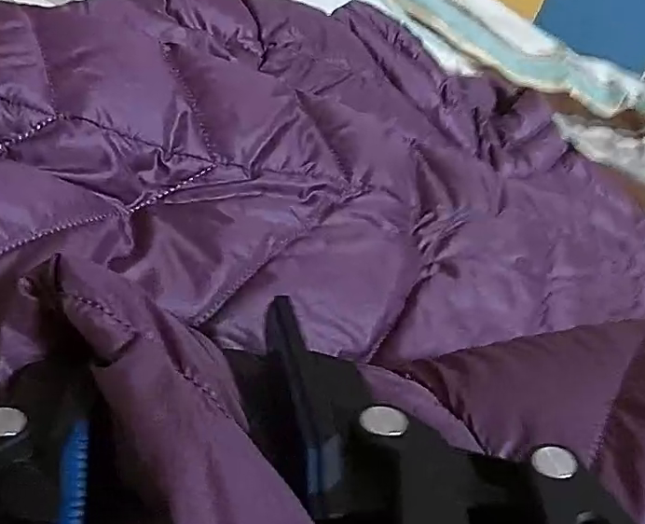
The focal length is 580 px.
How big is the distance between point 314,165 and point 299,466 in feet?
0.478

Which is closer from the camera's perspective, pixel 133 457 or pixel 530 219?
pixel 133 457

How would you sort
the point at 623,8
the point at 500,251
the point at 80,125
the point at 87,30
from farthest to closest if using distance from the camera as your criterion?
1. the point at 623,8
2. the point at 500,251
3. the point at 87,30
4. the point at 80,125

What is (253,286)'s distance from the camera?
16.7 cm

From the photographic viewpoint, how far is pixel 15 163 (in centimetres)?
13.8

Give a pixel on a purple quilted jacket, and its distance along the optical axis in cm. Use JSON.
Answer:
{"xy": [193, 157], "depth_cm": 18.8}

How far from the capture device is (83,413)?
0.087 metres

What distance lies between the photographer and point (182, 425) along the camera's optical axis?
87 mm

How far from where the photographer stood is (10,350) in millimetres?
101

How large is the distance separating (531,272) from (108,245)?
191 mm

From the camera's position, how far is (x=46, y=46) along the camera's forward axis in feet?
0.555

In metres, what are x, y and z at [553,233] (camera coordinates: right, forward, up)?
(0.126, 0.295, 0.011)

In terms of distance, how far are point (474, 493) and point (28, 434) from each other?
0.067 meters

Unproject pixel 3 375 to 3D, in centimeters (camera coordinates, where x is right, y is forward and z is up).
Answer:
(-6.1, 9.9, -2.4)

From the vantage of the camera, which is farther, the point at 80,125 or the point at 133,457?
the point at 80,125

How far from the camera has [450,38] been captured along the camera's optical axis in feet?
2.638

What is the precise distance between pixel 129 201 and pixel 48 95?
43 mm

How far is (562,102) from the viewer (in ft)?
2.925
